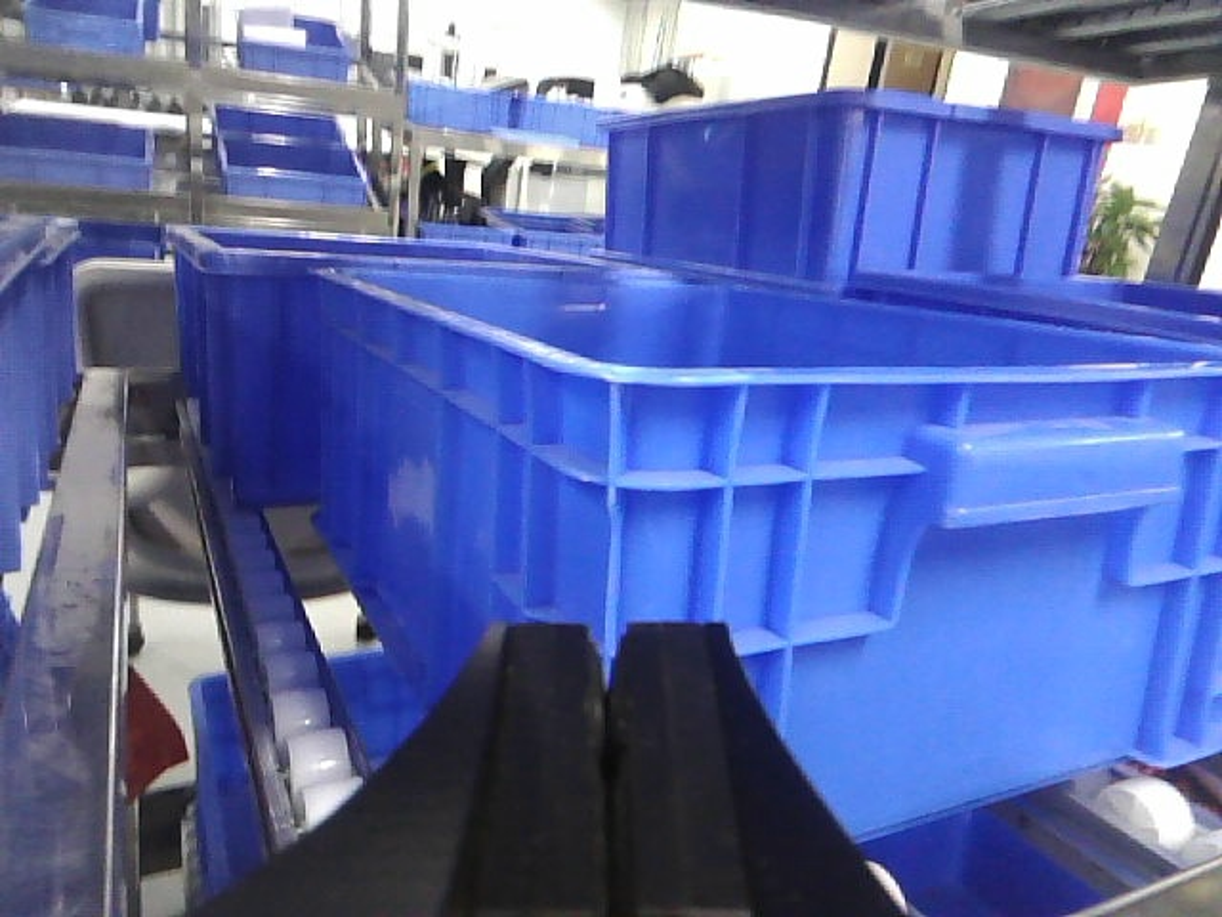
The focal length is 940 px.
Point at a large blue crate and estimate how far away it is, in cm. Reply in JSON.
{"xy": [825, 186], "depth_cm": 83.3}
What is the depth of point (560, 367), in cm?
25.7
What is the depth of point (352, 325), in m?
0.510
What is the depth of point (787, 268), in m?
0.885
